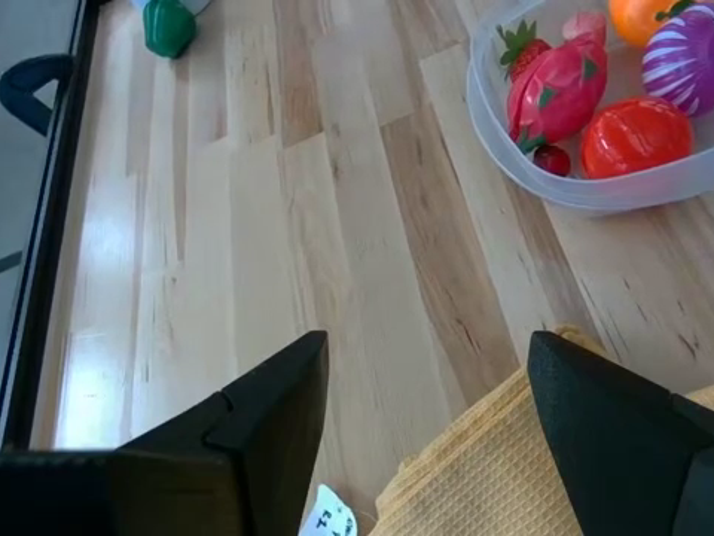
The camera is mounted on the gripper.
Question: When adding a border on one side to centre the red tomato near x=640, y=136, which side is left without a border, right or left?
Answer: Left

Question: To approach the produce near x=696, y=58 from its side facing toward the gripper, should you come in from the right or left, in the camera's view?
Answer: Left

